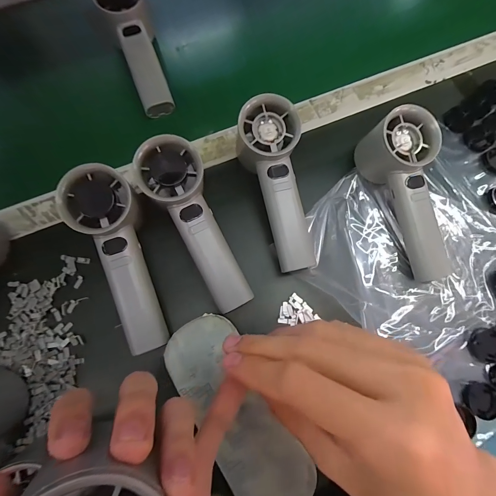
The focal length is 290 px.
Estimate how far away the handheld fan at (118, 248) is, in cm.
24.9
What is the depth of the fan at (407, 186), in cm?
28.3
